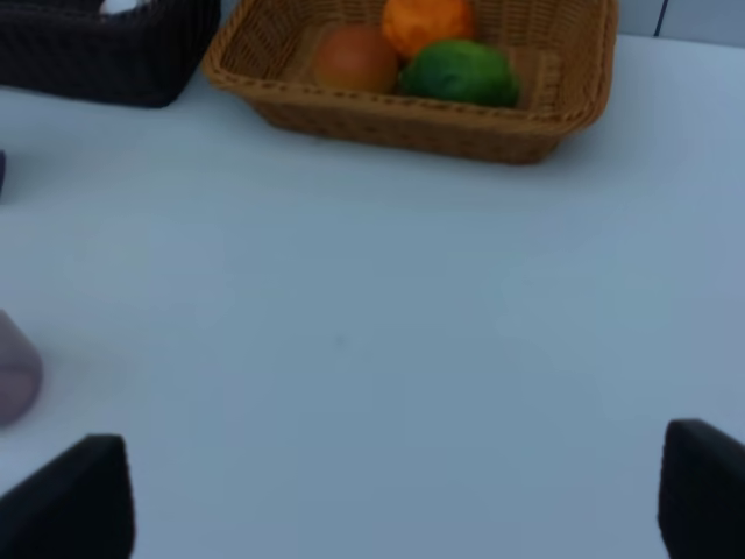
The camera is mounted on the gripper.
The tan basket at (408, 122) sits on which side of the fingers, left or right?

Relative to the gripper, the tan basket at (408, 122) is on the right.

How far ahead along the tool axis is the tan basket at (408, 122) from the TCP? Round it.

In the gripper's forward direction, the gap from the tips to the tan basket at (408, 122) measures 42 centimeters.

